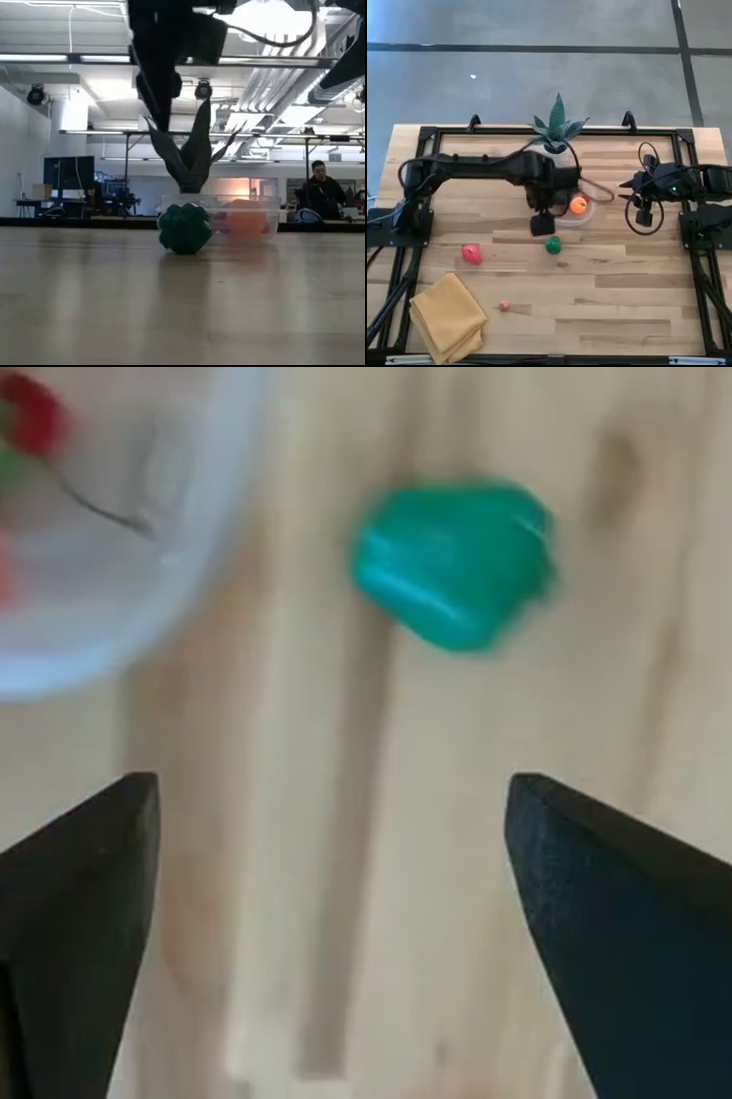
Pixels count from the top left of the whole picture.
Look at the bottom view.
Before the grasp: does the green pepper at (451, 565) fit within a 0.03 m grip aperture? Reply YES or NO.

NO.

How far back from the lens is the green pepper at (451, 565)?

Somewhere near 0.207 m.

